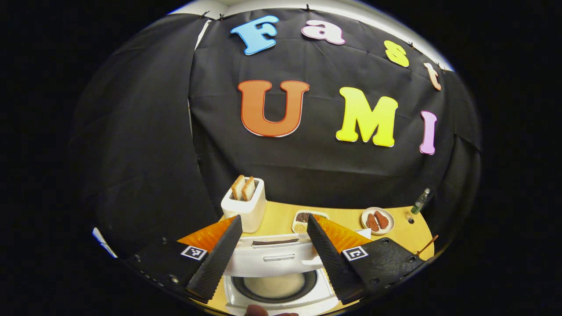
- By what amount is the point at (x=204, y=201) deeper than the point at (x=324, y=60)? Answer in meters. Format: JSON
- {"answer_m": 0.247}
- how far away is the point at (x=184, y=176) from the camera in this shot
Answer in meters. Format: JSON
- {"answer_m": 0.566}
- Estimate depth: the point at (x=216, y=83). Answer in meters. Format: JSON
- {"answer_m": 0.511}
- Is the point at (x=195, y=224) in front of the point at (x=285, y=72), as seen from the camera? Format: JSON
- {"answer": false}
